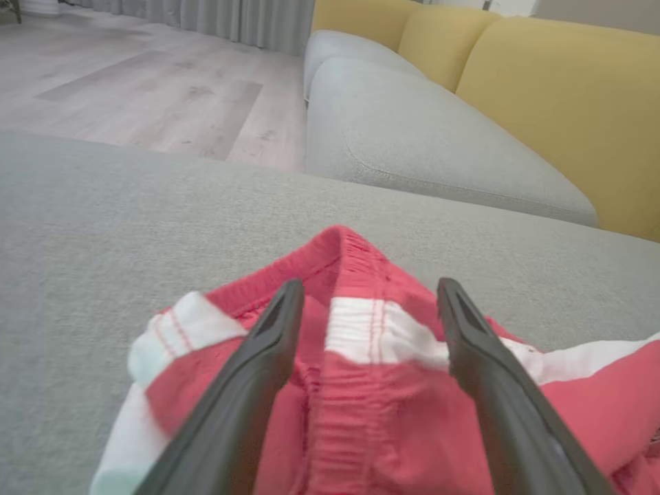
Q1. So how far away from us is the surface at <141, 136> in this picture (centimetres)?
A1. 122.4

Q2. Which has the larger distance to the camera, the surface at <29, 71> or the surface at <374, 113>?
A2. surface at <29, 71>

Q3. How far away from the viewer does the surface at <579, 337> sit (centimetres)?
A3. 21.6

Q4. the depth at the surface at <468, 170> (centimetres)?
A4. 58.2

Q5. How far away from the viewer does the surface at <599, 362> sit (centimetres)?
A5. 16.5

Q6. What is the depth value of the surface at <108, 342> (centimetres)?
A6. 16.5

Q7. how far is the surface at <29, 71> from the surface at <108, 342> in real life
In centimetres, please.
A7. 192.7

